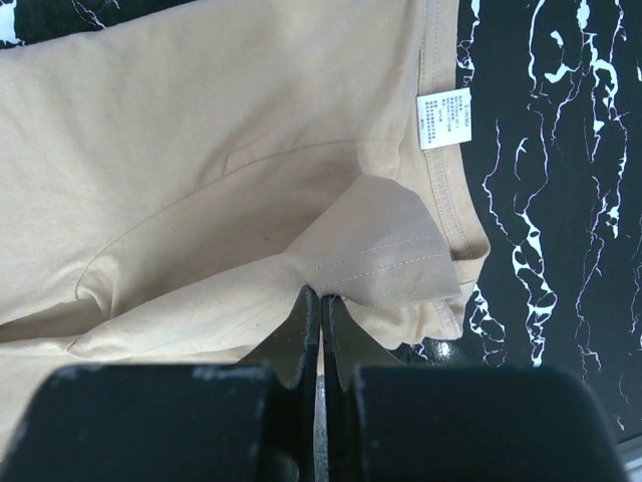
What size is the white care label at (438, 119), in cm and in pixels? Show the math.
True size ≈ 3.1 cm
Endpoints: (419, 123), (470, 114)
Apparent size = √((470 - 419)² + (123 - 114)²) = 52 px
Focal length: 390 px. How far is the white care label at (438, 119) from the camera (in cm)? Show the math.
Distance = focal length × true size / apparent size = 390 × 3.1 / 52 = 23.2 cm
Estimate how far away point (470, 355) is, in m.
0.312
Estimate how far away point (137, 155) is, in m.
0.210
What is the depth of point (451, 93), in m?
0.225
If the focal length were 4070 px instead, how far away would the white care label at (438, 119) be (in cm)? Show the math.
Distance = focal length × true size / apparent size = 4070 × 3.1 / 52 = 242.6 cm
